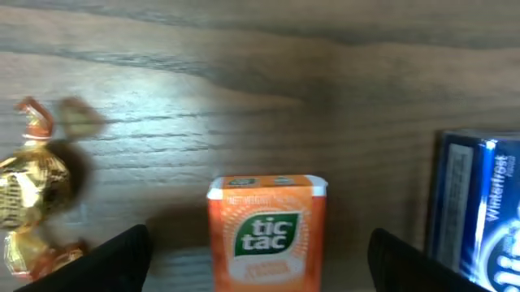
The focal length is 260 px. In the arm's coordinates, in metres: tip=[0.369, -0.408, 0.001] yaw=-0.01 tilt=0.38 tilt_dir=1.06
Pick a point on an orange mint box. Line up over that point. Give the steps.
Orange mint box: at (268, 231)
Where the gripper would land: (255, 244)
Error right in the image: about 0.003 m
Error up in the image: about 0.010 m
Image right, in the arm's axes = (cos(yaw), sin(yaw)) = (cos(-0.01), sin(-0.01)) = (1.000, -0.010)
Image up, in the arm's axes = (-sin(yaw), cos(yaw)) = (0.010, 1.000)
Move = error right * image right + error up * image up = 0.003 * (1.000, -0.010) + 0.010 * (0.010, 1.000) = (0.003, 0.010) m
Target = tip + move = (0.369, -0.408) + (0.003, 0.010) = (0.372, -0.398) m
Distance to move = sqrt(0.003^2 + 0.010^2) = 0.010 m
Lined up before the move (within 0.02 m)? 0.010 < 0.02, so yes
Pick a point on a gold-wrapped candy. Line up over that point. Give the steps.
Gold-wrapped candy: at (30, 202)
Where the gripper would land: (255, 244)
Error right in the image: about -0.071 m
Error up in the image: about 0.019 m
Image right, in the arm's axes = (cos(yaw), sin(yaw)) = (cos(-0.01), sin(-0.01)) = (1.000, -0.010)
Image up, in the arm's axes = (-sin(yaw), cos(yaw)) = (0.010, 1.000)
Move = error right * image right + error up * image up = -0.071 * (1.000, -0.010) + 0.019 * (0.010, 1.000) = (-0.071, 0.020) m
Target = tip + move = (0.369, -0.408) + (-0.071, 0.020) = (0.298, -0.388) m
Distance to move = sqrt((-0.071)^2 + 0.020^2) = 0.074 m
Lined up before the move (within 0.02 m)? 0.074 >= 0.02, so no
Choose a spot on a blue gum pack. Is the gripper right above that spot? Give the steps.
Blue gum pack: at (479, 215)
Where the gripper would land: (255, 244)
Error right in the image: about 0.069 m
Error up in the image: about 0.017 m
Image right, in the arm's axes = (cos(yaw), sin(yaw)) = (cos(-0.01), sin(-0.01)) = (1.000, -0.010)
Image up, in the arm's axes = (-sin(yaw), cos(yaw)) = (0.010, 1.000)
Move = error right * image right + error up * image up = 0.069 * (1.000, -0.010) + 0.017 * (0.010, 1.000) = (0.069, 0.016) m
Target = tip + move = (0.369, -0.408) + (0.069, 0.016) = (0.438, -0.392) m
Distance to move = sqrt(0.069^2 + 0.016^2) = 0.071 m
Lined up (within 0.02 m)? 0.071 >= 0.02, so no
